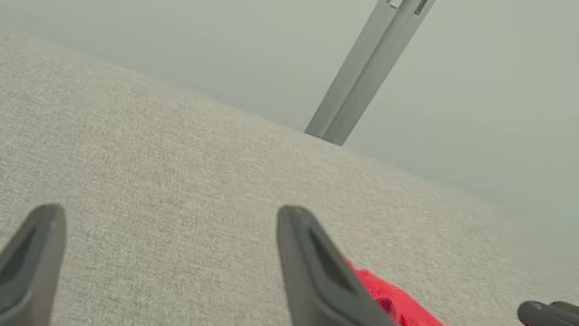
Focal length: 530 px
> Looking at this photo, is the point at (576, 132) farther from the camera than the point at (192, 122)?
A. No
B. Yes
B
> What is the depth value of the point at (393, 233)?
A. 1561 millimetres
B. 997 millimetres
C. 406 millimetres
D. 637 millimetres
C
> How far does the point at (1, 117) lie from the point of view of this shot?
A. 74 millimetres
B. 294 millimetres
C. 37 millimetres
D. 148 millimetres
B
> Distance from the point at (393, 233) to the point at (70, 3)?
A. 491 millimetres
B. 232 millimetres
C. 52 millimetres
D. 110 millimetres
A
